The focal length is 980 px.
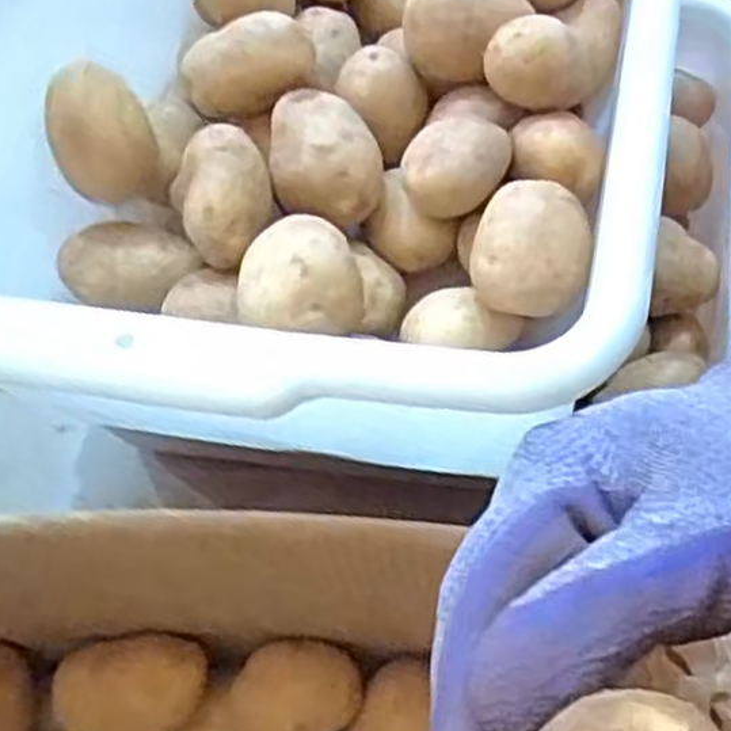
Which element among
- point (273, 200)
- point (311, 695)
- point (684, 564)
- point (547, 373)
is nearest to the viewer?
point (684, 564)

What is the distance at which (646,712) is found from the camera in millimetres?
177

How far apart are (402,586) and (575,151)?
26.1 cm

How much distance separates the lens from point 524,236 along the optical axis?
1.608ft

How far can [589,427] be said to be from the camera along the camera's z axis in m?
0.226

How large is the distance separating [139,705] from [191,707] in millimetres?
25

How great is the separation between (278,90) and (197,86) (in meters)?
0.049

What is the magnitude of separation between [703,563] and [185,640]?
1.226 ft

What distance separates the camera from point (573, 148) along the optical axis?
21.17 inches

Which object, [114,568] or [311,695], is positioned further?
[311,695]

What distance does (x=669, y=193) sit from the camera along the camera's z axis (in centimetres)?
69.5

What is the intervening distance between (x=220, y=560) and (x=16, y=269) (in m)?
0.249

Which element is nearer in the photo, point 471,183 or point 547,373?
point 547,373

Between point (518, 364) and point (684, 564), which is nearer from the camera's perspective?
point (684, 564)

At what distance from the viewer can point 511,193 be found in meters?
0.501

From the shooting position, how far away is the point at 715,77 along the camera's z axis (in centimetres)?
71.9

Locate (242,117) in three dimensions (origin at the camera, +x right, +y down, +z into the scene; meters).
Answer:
(-0.075, -0.154, 0.607)

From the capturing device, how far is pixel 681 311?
61.5 centimetres

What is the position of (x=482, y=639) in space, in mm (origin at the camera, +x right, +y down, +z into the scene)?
(24, 53, 201)

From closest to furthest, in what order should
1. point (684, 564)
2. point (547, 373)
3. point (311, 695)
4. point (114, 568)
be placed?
point (684, 564) → point (547, 373) → point (114, 568) → point (311, 695)

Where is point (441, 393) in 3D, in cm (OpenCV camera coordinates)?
(2.7, 0.9, 34.5)

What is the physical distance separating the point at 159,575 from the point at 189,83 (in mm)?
299

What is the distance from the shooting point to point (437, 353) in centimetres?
35.5
